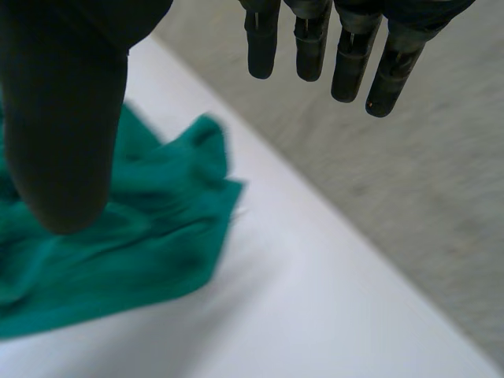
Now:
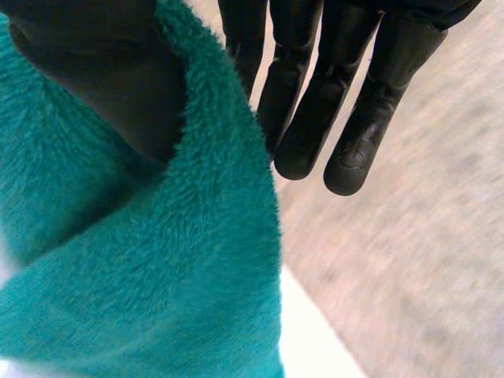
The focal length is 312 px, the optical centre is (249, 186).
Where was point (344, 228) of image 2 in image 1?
[371, 142]
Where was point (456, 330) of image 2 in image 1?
[485, 221]
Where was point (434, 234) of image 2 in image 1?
[462, 134]
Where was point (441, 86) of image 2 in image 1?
out of view
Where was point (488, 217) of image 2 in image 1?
out of view
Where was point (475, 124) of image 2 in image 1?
out of view
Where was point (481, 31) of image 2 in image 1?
out of view
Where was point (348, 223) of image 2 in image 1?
[375, 136]
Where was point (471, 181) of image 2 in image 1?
out of view
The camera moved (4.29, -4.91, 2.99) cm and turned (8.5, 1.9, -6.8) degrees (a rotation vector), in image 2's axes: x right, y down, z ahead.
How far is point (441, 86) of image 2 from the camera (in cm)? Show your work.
Same point in image 1: out of view, so can't triangulate
Depth by eye ≈ 53.3 cm
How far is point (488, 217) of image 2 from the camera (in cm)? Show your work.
Same point in image 1: out of view, so can't triangulate
Depth by eye ≈ 49.5 cm
